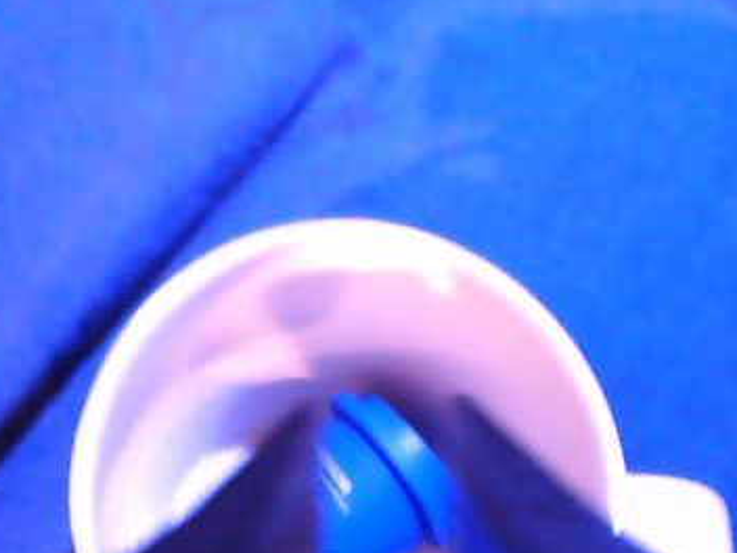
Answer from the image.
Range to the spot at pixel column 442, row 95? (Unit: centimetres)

about 26.3 cm

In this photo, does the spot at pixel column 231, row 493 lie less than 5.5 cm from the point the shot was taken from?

nope

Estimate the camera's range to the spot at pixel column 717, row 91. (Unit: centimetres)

about 27.3 cm

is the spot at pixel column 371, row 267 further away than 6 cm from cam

yep

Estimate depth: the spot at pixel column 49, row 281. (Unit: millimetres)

about 214 mm

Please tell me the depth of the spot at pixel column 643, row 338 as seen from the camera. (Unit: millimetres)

about 238 mm

